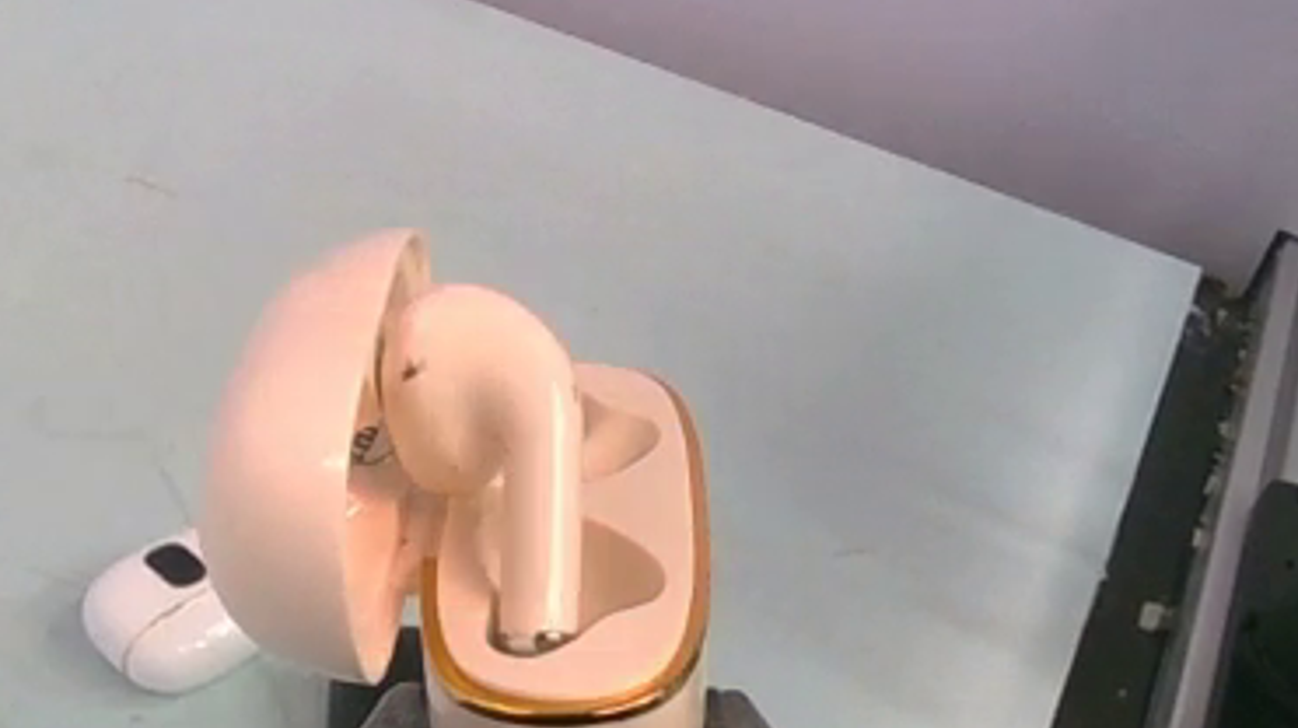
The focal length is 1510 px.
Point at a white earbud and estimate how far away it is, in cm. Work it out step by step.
Pixel: (481, 376)
Edges: (462, 285), (518, 651)
Apparent span = √((518 − 462)² + (651 − 285)²) = 370 px
Actual span ≈ 3.0 cm
Depth = focal length × actual span ÷ apparent span = 1510 × 3.0 ÷ 370 = 12.2 cm
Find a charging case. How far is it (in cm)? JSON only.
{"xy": [561, 726], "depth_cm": 10.9}
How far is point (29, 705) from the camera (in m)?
0.401
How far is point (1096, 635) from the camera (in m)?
0.497
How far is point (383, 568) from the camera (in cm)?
11.4
